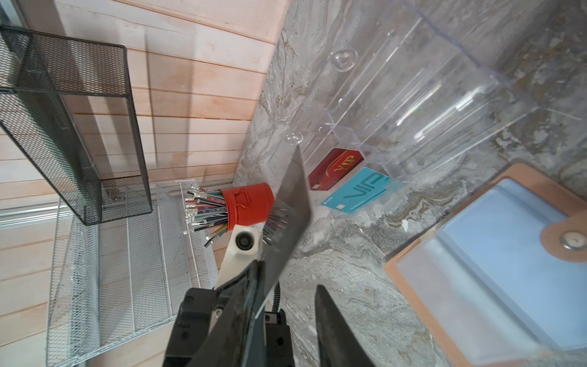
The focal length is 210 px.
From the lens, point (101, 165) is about fifty-two centimetres away.
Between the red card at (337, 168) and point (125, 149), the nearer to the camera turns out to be the red card at (337, 168).
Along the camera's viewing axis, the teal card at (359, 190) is twenty-five centimetres out.
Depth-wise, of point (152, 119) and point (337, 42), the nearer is point (337, 42).
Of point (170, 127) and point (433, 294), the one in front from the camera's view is point (433, 294).
